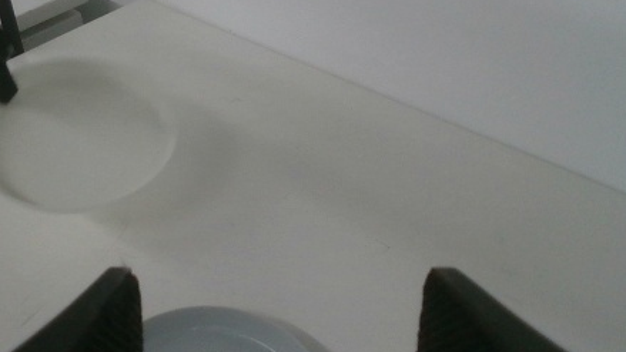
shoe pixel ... no shoe visible
